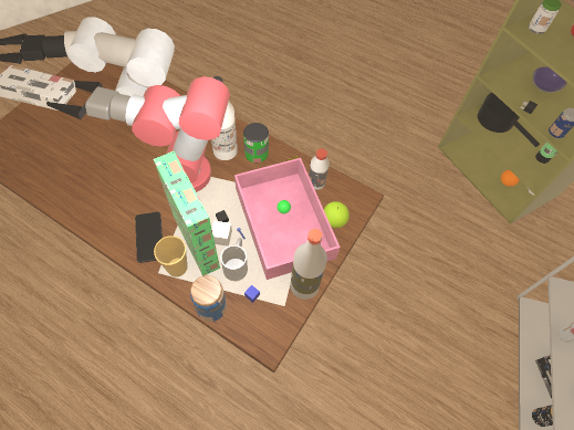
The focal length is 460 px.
I'd like to know which is nearer the camera: the jar at column 208, row 297 or the block at column 221, row 232. Use a full sentence. -> Looking at the jar at column 208, row 297 and the block at column 221, row 232, the camera sits closer to the jar.
Which object lies further away from the lens, the phone at column 147, row 236 or the box at column 33, row 86? Use a full sentence. -> In terms of distance to the camera, between the phone at column 147, row 236 and the box at column 33, row 86 the larger belongs to the phone.
Compare the depth of the spot at column 510, row 317 and the spot at column 324, row 242; which is closer to the camera? Use a full sentence. -> Comparing the spot at column 510, row 317 and the spot at column 324, row 242, the smaller distance from the camera belongs to the spot at column 324, row 242.
Please tell me the depth of the spot at column 207, row 261 as seen from the camera. Report lengths in meters. Roughly is fine. Use a full sentence. -> Seen from the camera, the spot at column 207, row 261 lies at a depth of 1.2 meters.
The spot at column 196, row 333 vs the spot at column 122, row 255: is the first one nearer the camera? Reply YES or NO. -> NO
Distance from camera: which is greater, the spot at column 205, row 318 or the spot at column 261, row 118? Use a full sentence. -> For the spot at column 205, row 318 versus the spot at column 261, row 118, the deeper object is the spot at column 261, row 118.
